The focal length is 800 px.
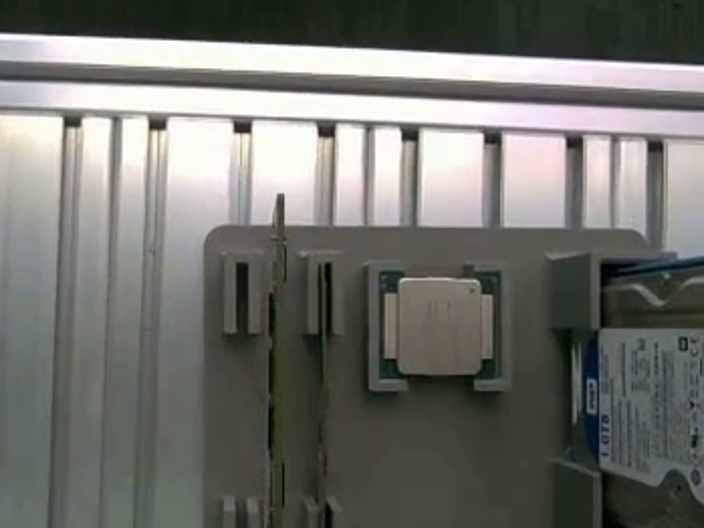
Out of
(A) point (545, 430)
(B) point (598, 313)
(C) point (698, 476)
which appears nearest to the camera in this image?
(C) point (698, 476)

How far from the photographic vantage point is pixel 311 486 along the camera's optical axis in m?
0.356

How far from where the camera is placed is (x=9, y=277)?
0.349 m

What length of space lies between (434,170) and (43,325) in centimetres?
19.8

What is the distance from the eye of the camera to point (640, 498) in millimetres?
318

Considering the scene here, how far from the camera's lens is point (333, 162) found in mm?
384

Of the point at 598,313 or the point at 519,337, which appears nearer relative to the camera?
the point at 598,313

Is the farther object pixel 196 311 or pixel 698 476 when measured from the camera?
pixel 196 311

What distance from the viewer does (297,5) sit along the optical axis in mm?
1266

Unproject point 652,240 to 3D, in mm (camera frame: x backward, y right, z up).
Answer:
(-409, 144, 11)

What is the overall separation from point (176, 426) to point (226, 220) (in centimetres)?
9.8

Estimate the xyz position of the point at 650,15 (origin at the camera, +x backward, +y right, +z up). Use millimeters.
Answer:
(-1384, 477, 402)

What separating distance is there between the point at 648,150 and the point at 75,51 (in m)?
0.281

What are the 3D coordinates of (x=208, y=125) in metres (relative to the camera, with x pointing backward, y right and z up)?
(-0.372, -0.068, 0.065)

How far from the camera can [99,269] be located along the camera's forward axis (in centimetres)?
35.7

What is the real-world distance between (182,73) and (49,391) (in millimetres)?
162

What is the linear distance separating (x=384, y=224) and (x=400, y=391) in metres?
0.079

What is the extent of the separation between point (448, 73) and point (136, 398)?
21.4 centimetres

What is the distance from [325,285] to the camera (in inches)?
13.63

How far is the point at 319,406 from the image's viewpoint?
357 millimetres

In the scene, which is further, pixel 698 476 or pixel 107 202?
pixel 107 202

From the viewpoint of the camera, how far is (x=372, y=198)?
0.383 m

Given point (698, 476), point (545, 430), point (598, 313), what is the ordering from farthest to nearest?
point (545, 430) > point (598, 313) > point (698, 476)
